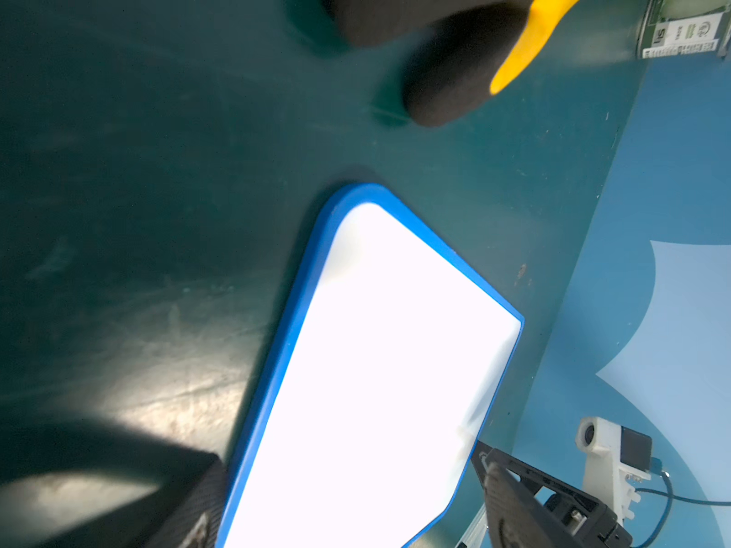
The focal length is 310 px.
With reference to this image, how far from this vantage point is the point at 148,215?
0.062m

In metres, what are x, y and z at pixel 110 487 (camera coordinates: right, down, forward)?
(-0.063, 0.049, 0.071)

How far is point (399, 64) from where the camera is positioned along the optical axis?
3.93 inches

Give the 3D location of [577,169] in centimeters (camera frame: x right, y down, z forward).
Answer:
(20.4, -9.3, 30.7)

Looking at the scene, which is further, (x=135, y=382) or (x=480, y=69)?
(x=480, y=69)

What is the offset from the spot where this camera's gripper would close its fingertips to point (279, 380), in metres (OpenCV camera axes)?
(-0.026, -0.021, 0.006)

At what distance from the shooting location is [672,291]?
445mm

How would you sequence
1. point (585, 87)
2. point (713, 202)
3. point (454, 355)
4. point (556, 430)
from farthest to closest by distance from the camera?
point (556, 430), point (713, 202), point (585, 87), point (454, 355)

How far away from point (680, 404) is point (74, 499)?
647 mm

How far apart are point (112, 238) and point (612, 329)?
0.610 metres

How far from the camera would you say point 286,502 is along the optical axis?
12.2cm

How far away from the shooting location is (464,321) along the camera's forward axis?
0.202 m

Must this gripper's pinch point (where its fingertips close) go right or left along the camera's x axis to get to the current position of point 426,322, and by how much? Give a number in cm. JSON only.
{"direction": "right", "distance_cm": 3.5}

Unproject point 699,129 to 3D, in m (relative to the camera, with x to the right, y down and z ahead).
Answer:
(0.439, -0.178, 0.426)

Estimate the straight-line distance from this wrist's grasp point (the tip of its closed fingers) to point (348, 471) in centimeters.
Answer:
7.0

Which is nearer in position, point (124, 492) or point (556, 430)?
point (124, 492)

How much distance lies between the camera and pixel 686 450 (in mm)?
435

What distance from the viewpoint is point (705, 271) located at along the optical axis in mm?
428

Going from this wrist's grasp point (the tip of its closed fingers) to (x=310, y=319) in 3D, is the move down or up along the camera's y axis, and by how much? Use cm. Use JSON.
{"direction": "up", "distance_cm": 4.0}

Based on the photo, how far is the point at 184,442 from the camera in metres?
0.082

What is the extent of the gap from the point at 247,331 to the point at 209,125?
0.050 metres

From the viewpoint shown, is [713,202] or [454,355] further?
[713,202]

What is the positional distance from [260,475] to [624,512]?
12.96 inches

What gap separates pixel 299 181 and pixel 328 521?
0.515 ft

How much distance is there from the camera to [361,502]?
172mm

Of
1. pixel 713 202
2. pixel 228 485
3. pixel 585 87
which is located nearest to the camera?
pixel 228 485

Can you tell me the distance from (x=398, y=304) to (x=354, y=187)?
0.194ft
